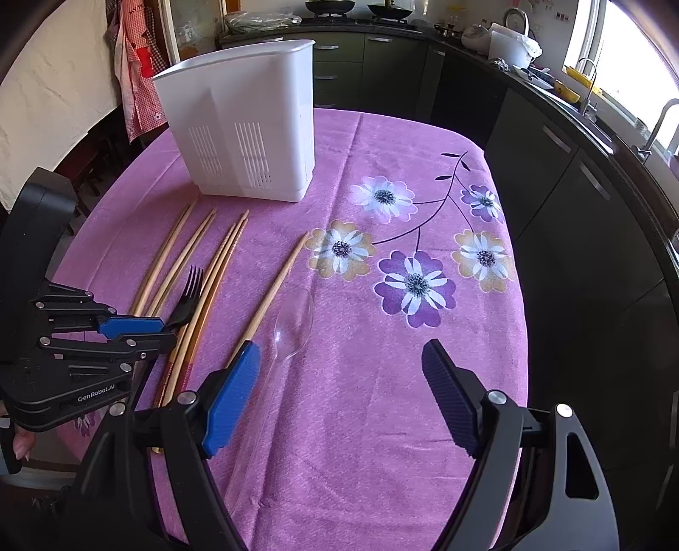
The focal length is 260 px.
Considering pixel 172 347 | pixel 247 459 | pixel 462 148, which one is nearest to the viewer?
pixel 247 459

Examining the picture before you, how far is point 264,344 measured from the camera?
0.188 meters

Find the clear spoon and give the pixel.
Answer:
(293, 326)

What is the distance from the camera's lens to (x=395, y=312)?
7.98 inches

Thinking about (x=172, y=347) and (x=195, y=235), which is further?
(x=195, y=235)

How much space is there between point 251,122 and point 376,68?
1.643m

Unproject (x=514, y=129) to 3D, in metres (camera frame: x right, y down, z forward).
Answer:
(0.617, -0.526, 0.643)

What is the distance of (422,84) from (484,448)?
1.886 metres

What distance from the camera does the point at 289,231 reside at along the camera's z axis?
242 mm

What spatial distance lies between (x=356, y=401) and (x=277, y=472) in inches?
3.02

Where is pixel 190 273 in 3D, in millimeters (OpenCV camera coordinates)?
(-135, -6, 214)

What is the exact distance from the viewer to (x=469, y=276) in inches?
8.69

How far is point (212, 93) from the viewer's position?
15.1 cm

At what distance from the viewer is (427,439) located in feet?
0.502

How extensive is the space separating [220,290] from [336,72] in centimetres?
169.5

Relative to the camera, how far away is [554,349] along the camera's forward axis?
0.563 meters

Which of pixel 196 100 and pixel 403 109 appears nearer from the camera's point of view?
pixel 196 100

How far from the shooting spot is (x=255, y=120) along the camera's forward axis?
0.174m
